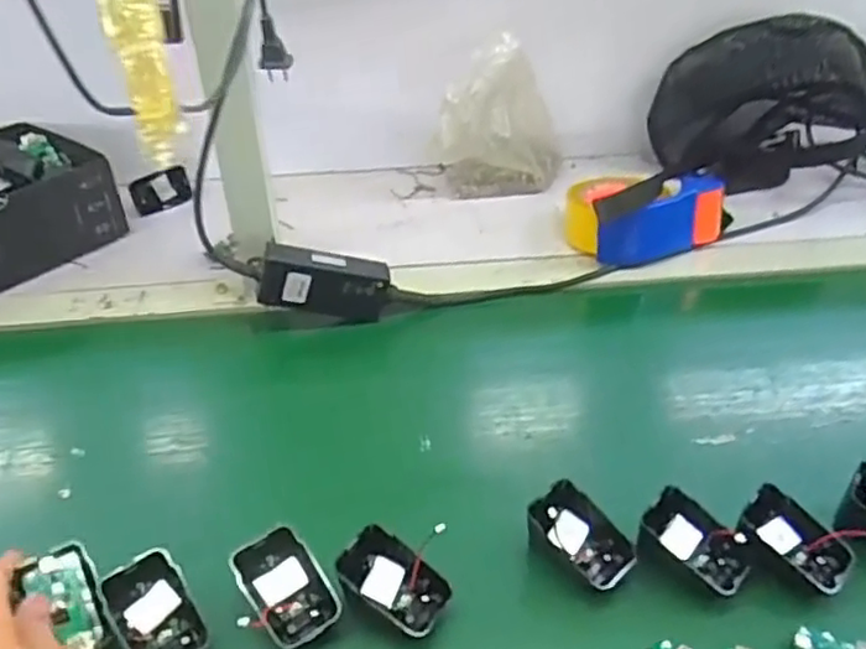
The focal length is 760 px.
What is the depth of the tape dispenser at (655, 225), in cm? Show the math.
Endpoints: (565, 228), (726, 216)
Actual span ≈ 16.8 cm
Span in the image = √((726 − 565)² + (228 − 216)²) = 161 px
Distance from the camera = focal length × actual span ÷ span in the image = 760 × 16.8 ÷ 161 = 79.3 cm
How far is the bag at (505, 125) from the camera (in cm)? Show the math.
Endpoints: (498, 33), (498, 196)
Actual span ≈ 18.6 cm
Span in the image = 196 − 33 = 163 px
Distance from the camera = focal length × actual span ÷ span in the image = 760 × 18.6 ÷ 163 = 86.7 cm
